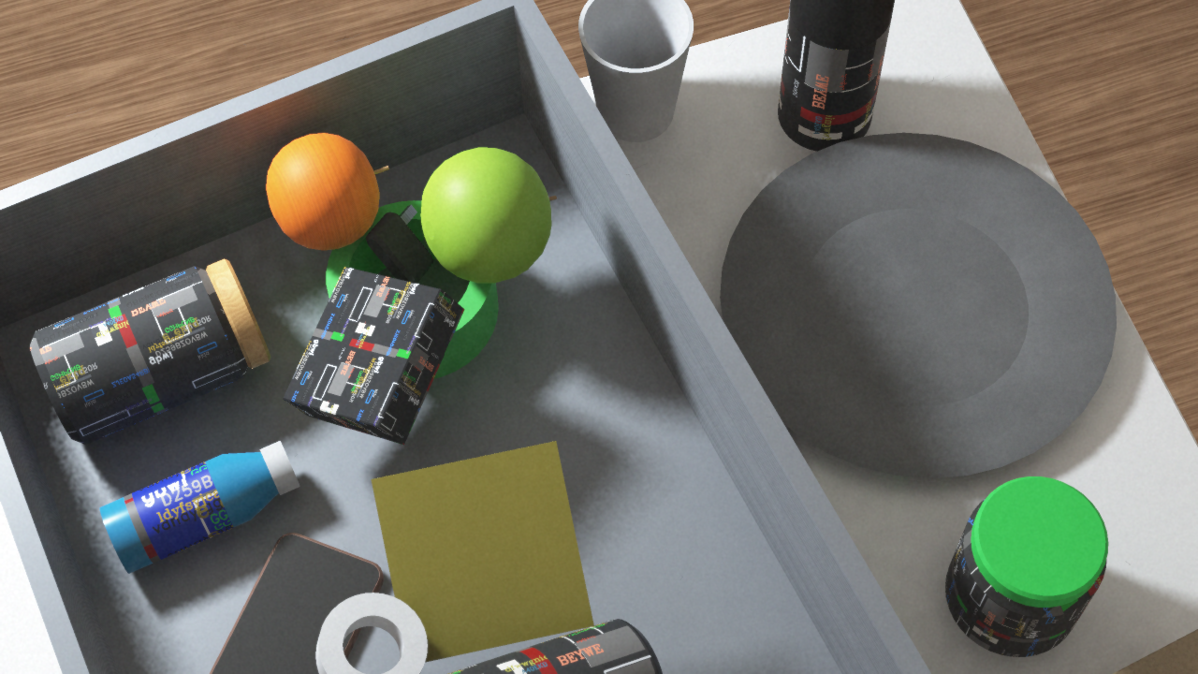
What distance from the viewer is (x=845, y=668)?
1.052 meters

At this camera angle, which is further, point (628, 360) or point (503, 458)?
point (628, 360)

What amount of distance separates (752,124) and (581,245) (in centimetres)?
14.9

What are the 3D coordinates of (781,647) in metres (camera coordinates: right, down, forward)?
(0.106, 0.180, 1.073)

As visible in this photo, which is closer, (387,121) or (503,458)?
(503,458)

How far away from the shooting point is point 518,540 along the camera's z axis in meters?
1.005

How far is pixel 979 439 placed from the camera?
112.3cm

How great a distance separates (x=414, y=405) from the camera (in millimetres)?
1067

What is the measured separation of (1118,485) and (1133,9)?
3.771 ft

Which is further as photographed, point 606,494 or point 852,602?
point 606,494

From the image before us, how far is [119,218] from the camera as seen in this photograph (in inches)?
45.03

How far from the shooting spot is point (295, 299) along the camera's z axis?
118.8 cm

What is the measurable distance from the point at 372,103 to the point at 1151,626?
56.8cm

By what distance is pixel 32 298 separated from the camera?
117.1 cm

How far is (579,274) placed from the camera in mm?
1192

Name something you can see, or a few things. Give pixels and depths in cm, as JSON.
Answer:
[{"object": "plate", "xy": [919, 304], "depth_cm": 117.6}, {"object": "jar", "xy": [148, 351], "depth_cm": 109.3}]

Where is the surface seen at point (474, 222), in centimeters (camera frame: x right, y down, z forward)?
(-7.2, -6.6, 107.1)

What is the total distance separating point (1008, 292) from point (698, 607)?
0.291 metres
